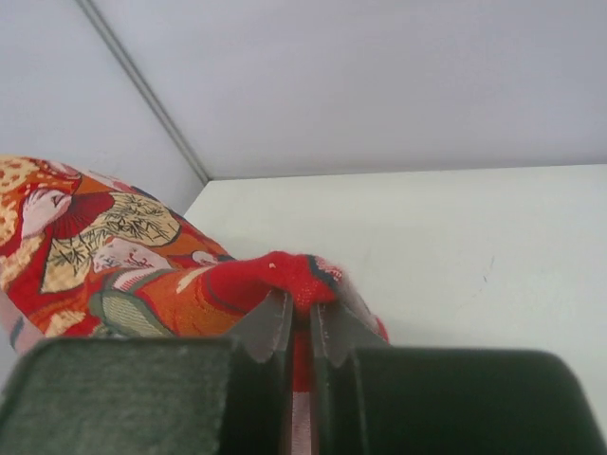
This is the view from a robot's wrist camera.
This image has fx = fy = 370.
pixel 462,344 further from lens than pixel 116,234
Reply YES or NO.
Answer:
YES
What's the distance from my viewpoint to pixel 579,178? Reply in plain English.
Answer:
I'd say 682 millimetres.
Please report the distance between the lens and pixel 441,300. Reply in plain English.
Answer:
Maybe 610 millimetres.
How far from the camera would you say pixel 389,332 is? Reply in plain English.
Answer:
Its depth is about 604 millimetres.
